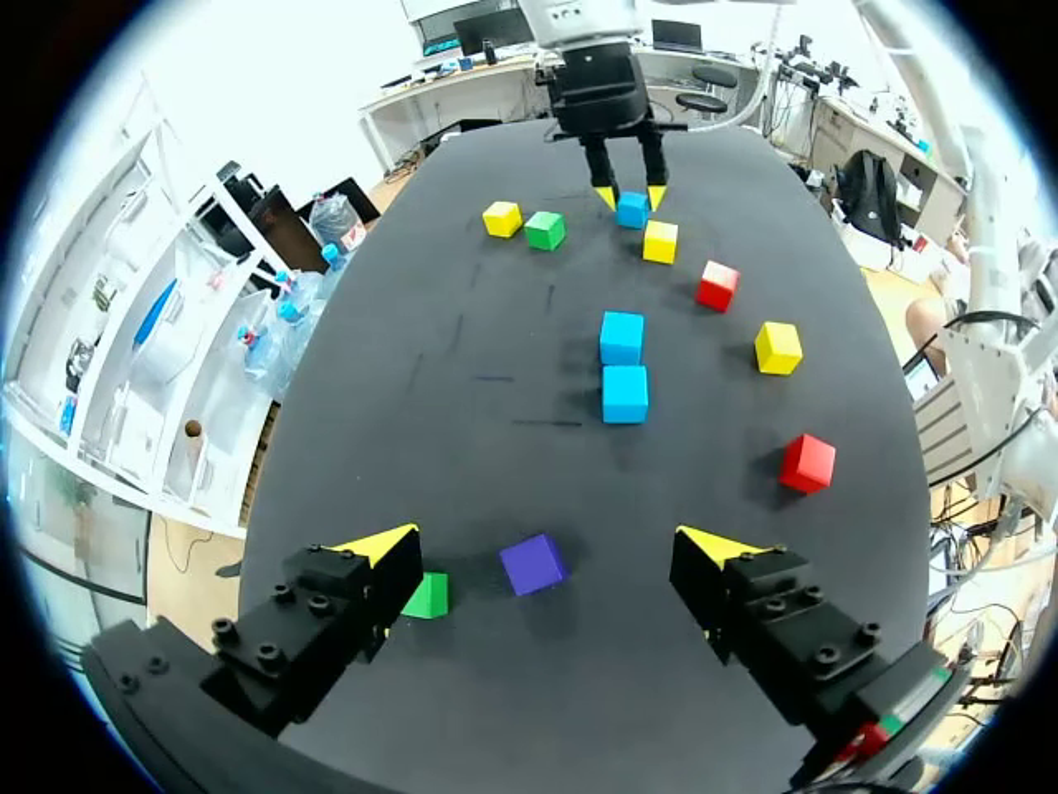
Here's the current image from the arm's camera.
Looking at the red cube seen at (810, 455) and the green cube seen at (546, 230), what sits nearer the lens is the red cube.
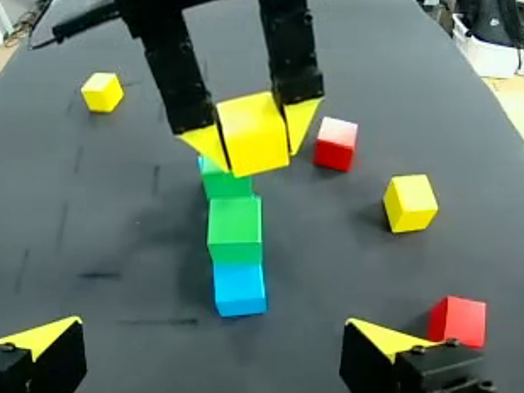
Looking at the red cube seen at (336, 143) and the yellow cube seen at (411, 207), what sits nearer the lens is the yellow cube.
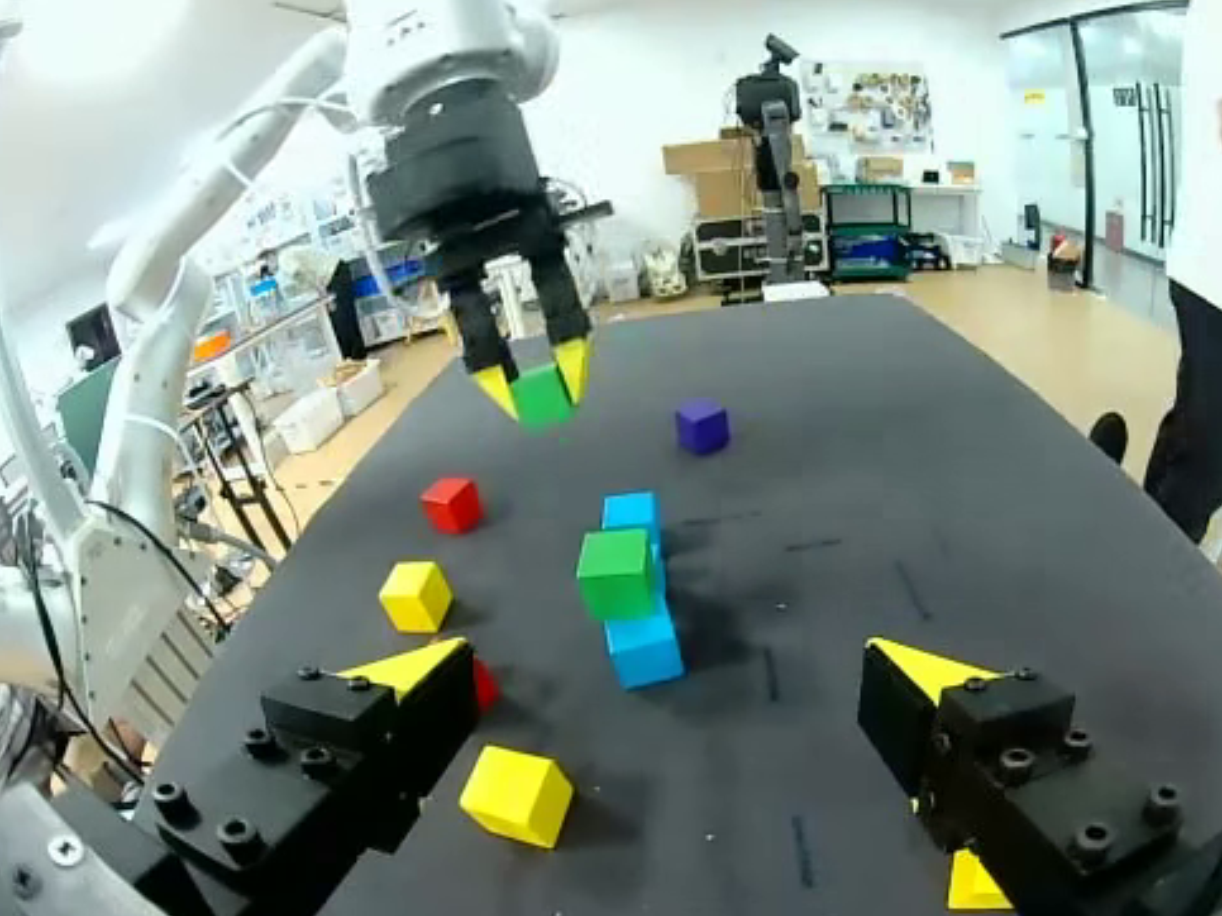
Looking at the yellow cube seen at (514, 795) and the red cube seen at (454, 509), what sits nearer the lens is the yellow cube.
